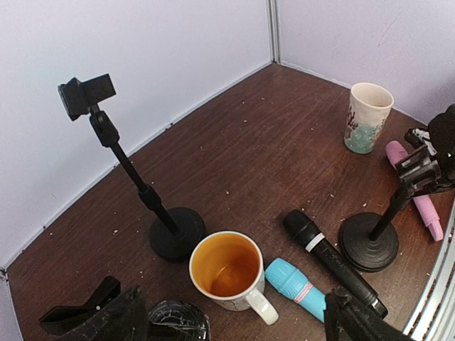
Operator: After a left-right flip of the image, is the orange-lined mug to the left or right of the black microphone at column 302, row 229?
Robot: right
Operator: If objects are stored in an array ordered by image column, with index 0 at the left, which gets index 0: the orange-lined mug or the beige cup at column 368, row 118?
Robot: the orange-lined mug
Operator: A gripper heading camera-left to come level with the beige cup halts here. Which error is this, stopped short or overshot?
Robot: overshot
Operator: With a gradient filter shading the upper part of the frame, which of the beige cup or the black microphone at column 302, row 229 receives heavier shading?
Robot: the beige cup
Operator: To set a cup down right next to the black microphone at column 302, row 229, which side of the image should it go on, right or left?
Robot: right
